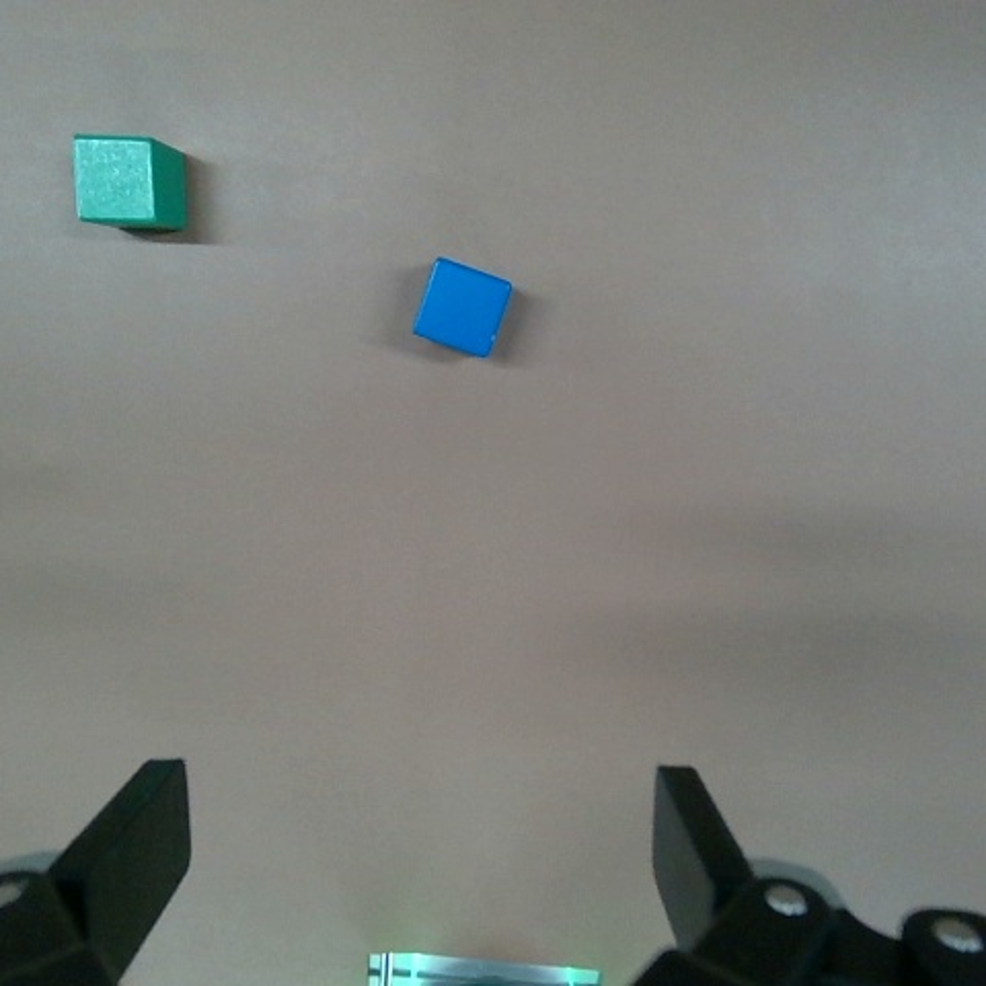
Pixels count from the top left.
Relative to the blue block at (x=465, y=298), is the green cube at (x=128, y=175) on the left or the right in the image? left
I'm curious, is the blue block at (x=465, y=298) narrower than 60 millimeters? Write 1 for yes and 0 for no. 1
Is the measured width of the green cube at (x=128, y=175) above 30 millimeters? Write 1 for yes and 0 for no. 1
